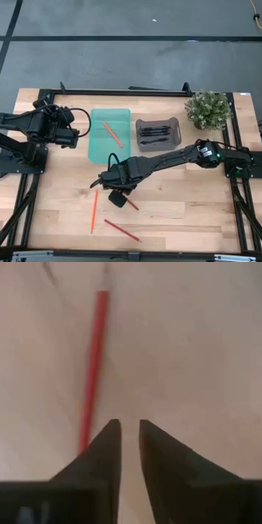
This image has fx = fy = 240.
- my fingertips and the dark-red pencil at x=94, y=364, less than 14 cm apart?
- yes
